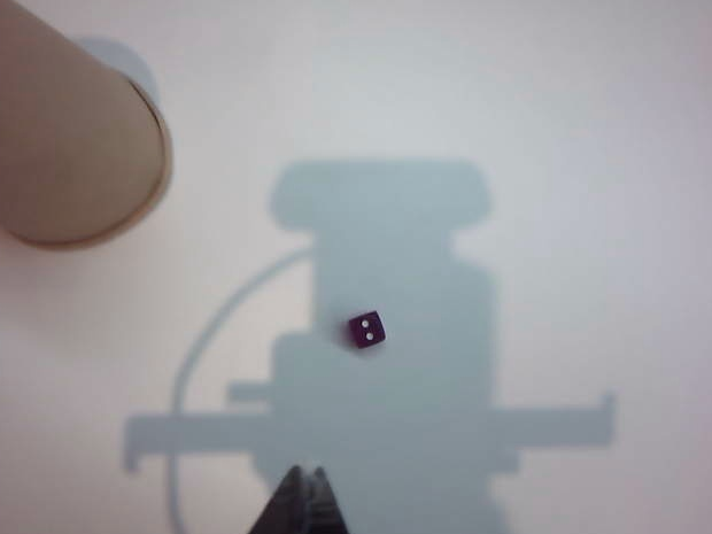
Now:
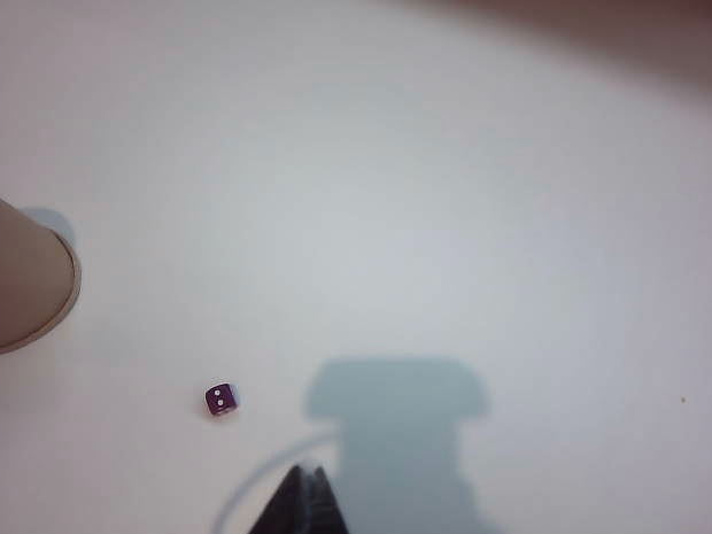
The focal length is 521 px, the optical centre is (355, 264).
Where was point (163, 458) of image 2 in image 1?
[296, 391]
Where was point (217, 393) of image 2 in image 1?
[365, 324]
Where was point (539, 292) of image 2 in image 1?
out of view
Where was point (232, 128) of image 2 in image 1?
out of view
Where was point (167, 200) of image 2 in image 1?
[279, 38]
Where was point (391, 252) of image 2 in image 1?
[591, 138]
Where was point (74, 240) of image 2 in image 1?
[157, 97]
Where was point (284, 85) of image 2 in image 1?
out of view
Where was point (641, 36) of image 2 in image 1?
out of view
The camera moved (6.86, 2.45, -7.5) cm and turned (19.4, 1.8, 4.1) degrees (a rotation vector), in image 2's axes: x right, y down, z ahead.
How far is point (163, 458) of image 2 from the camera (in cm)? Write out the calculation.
Match in image 1: (296, 391)
Lens distortion: small
Without the rotation = (296, 391) rotated by (-19.4, -1.8, -4.1) degrees = (286, 610)
Disparity in y = 610 - 458 = 152 px
Pixels from centre = 610 - 264 = 346 px
Depth = (focal length * move down - pixels from centre * move ahead) / disparity = (521 * 2.45 - 346 * (-7.5)) / 152 = (1276.45 - (-2595)) / 152 = 3871.45 / 152 = 25.5 cm
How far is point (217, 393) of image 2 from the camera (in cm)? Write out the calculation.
Match in image 1: (365, 324)
Lens distortion: small
Without the rotation = (365, 324) rotated by (-19.4, -1.8, -4.1) degrees = (360, 517)
Disparity in x = 360 - 217 = 143 px
Pixels from centre = 360 - 355 = 5 px
Depth = (focal length * move right - pixels from centre * move ahead) / disparity = (521 * 6.86 - 5 * (-7.5)) / 143 = (3574.06 - (-37.5)) / 143 = 3611.56 / 143 = 25.3 cm
